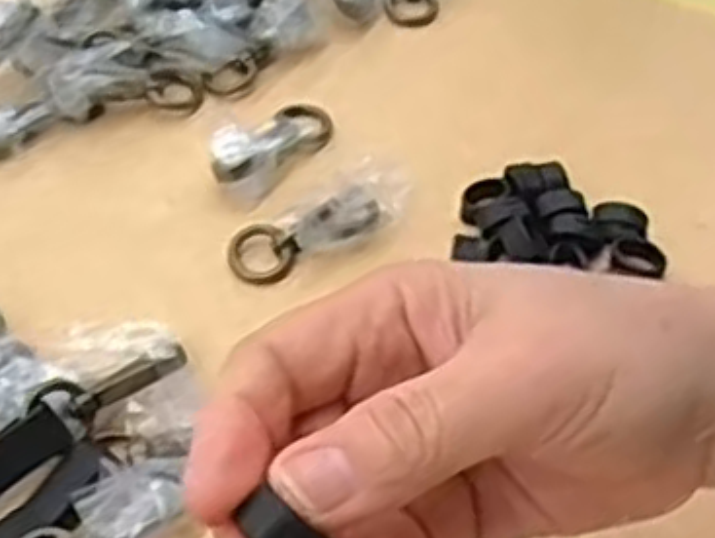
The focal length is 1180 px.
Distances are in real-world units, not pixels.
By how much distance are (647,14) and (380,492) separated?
344mm

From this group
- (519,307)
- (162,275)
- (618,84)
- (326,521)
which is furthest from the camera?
(618,84)

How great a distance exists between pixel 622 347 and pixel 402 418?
5.4 cm

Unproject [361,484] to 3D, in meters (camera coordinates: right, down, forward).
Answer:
(0.001, 0.045, 0.245)

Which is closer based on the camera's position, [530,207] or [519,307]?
[519,307]

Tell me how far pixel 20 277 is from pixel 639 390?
244 millimetres

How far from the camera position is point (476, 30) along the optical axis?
516 millimetres

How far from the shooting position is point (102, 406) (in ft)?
1.244

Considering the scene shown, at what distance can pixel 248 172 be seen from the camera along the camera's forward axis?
44.4 cm

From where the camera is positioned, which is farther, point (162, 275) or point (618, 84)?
point (618, 84)

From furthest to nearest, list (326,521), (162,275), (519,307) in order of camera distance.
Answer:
(162,275), (519,307), (326,521)

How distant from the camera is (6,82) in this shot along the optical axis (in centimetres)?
47.5

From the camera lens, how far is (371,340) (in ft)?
0.917

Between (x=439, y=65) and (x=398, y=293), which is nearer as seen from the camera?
(x=398, y=293)

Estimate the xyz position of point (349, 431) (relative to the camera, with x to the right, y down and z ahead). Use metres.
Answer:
(-0.002, 0.034, 0.250)

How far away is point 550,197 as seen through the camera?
0.437 m

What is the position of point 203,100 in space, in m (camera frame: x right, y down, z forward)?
(-0.064, -0.070, 0.486)

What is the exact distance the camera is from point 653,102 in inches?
19.17

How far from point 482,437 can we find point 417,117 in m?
0.249

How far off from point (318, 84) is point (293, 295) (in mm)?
109

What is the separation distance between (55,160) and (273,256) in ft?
0.326

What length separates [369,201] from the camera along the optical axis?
1.423 ft

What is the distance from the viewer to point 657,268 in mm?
424
